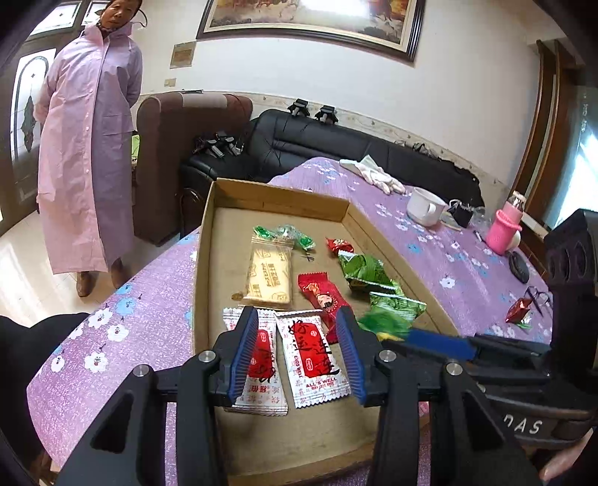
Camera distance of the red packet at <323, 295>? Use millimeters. 186 millimeters.
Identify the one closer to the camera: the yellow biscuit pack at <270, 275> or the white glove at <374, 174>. The yellow biscuit pack.
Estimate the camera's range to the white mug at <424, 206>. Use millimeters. 425 millimeters.
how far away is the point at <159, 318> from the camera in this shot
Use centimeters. 14.5 centimeters.
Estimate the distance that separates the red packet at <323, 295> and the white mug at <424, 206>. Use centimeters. 36.8 centimeters.
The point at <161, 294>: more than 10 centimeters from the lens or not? Yes.
